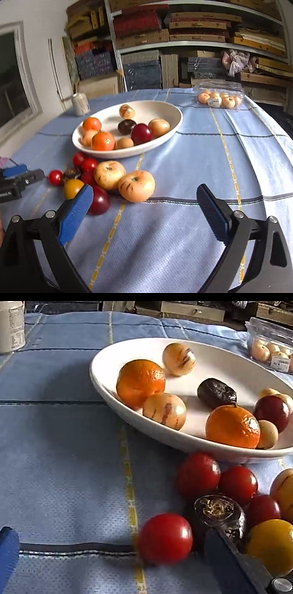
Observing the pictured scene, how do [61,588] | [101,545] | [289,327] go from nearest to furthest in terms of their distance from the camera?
[61,588]
[101,545]
[289,327]

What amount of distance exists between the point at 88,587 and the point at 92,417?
16.5cm

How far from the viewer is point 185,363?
1.029ft

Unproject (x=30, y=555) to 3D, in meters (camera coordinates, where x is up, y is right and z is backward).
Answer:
(-0.065, -0.068, -0.142)

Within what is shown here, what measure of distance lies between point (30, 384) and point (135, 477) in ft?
0.595

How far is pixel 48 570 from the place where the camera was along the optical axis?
0.451 ft

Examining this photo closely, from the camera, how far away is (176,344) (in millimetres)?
318

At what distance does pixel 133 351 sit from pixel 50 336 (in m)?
0.195

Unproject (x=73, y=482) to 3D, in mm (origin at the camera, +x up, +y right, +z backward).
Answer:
(-26, -53, -192)

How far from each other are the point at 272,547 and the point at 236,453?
0.245ft

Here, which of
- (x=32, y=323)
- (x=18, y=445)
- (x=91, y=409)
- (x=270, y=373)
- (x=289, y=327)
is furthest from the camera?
(x=289, y=327)

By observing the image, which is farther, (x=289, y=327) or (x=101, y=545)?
(x=289, y=327)

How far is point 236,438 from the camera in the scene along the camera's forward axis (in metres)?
0.202

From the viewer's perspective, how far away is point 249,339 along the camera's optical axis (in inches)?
20.19

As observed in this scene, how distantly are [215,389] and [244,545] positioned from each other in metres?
0.176

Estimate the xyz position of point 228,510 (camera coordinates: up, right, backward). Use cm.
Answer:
(-4.1, 5.4, -16.8)

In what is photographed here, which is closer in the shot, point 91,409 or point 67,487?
point 67,487

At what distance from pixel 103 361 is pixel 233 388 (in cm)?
18.1

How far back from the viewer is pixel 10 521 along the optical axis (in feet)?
0.512

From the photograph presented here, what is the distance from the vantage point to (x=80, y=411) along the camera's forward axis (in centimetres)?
26.2

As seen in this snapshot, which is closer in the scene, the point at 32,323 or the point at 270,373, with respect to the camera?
the point at 270,373

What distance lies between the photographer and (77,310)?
121.7 centimetres

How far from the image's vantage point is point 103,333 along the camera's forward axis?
1.557 ft
